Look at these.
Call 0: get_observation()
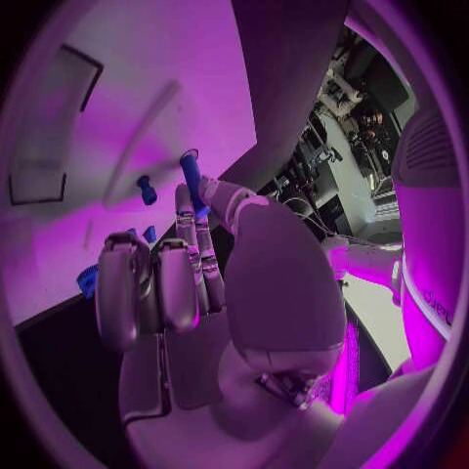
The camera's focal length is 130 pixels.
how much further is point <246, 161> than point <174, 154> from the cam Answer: Estimated 14 cm.
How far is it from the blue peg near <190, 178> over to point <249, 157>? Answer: Looks like 16 cm.
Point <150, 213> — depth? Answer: Point <150, 213> sits about 16 cm away.
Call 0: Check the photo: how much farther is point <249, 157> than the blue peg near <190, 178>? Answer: Point <249, 157> is farther by 12 cm.
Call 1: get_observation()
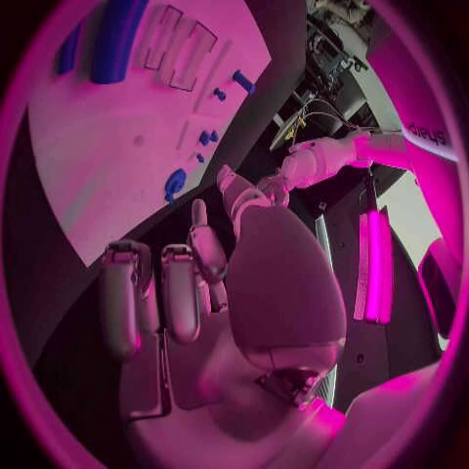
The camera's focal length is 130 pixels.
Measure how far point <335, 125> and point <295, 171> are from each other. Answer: Looks like 154 cm.
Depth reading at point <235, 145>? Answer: About 50 cm from the camera.
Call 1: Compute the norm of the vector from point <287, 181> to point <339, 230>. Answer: Around 245 cm.
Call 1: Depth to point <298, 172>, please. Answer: It's roughly 31 cm from the lens.
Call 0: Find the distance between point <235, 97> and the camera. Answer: It's roughly 10 cm from the lens.
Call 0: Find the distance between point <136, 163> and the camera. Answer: That's 8 cm.
